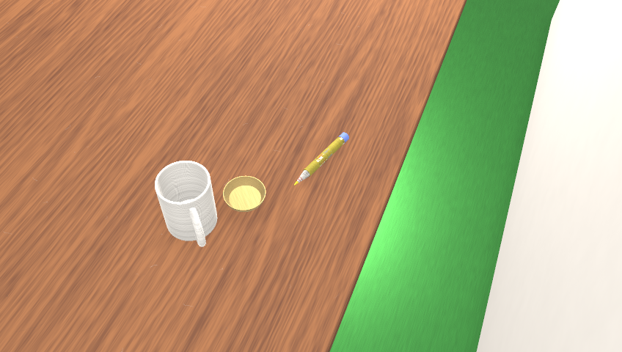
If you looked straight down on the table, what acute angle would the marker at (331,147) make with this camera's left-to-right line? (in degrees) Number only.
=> 51
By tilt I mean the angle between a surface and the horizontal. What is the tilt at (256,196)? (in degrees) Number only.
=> 1
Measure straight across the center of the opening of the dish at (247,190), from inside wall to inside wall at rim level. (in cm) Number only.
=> 5.8
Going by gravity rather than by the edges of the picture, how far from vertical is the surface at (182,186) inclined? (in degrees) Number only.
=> 0
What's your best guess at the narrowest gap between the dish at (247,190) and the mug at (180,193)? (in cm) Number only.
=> 1.5
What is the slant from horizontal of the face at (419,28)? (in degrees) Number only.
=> 0
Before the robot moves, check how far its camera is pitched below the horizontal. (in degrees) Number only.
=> 52
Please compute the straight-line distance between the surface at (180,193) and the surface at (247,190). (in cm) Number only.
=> 9.6
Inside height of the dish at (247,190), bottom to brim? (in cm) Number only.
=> 1.3
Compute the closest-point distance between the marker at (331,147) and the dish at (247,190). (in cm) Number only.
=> 4.4
